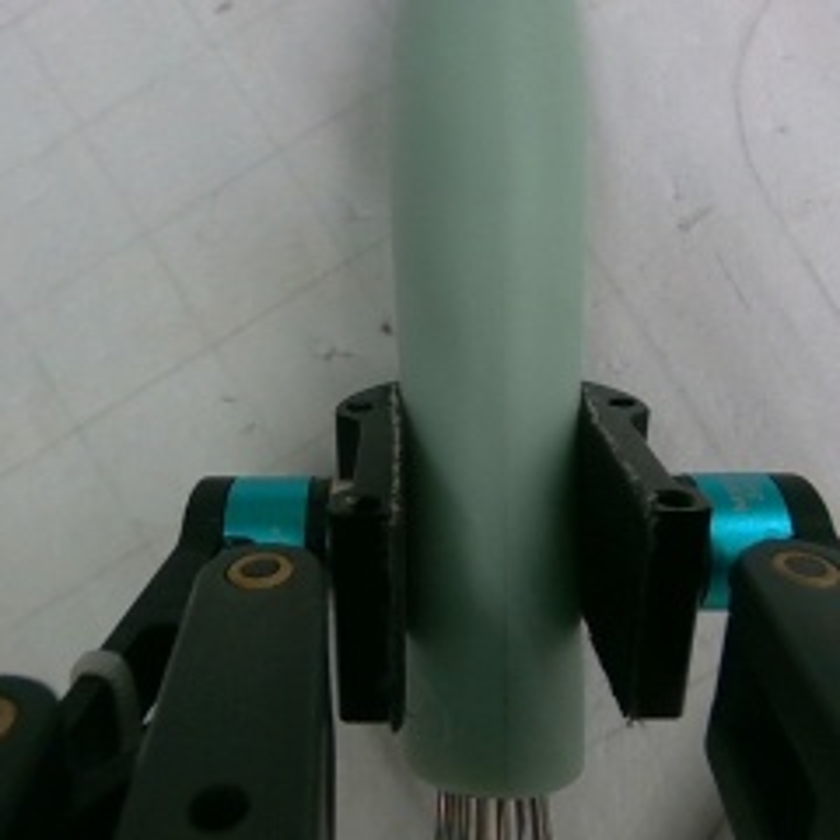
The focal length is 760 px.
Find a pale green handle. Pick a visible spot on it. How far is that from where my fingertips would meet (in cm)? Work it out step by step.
Where the fingertips would meet: pixel (466, 463), depth ~ 11.2 cm
Pale green handle: pixel (491, 99), depth ~ 8.1 cm
Ahead = object depth - fingertip depth = 8.1 - 11.2 = -3.1 cm
Right of the fingertips ~ 0.0 cm
Down from the fingertips ~ -4.0 cm
Total distance = sqrt(ahead**2 + right**2 + down**2) = sqrt((-3.1)**2 + 0.0**2 + (-4.0)**2) = 5.1 cm
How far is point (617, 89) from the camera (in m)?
0.114
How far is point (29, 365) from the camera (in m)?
0.115
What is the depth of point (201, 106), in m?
0.116
